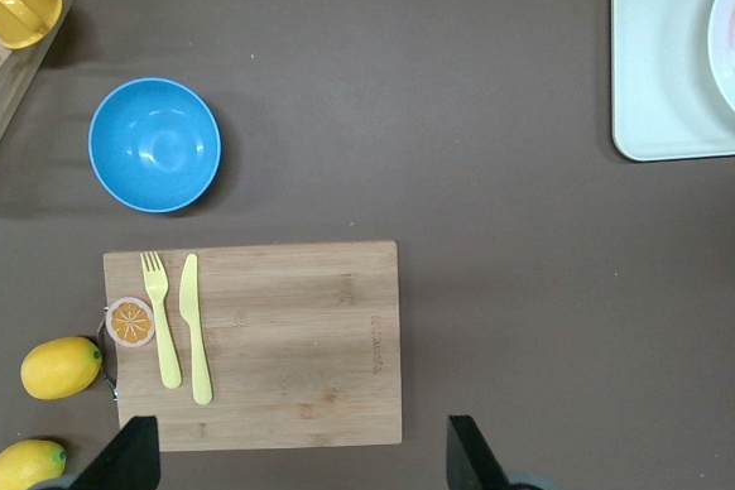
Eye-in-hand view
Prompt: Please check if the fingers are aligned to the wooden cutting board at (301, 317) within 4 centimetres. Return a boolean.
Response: false

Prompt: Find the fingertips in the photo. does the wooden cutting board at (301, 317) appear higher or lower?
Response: higher

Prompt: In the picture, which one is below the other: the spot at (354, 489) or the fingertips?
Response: the spot at (354, 489)

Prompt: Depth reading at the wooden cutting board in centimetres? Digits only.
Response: 55.2

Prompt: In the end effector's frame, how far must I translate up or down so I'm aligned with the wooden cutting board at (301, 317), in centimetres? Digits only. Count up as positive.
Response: -5.7

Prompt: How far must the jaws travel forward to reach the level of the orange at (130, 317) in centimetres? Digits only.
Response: 38.1

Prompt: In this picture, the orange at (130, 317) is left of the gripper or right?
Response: left

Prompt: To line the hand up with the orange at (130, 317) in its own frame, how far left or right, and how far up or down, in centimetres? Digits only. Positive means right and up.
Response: (-22.1, -5.7)

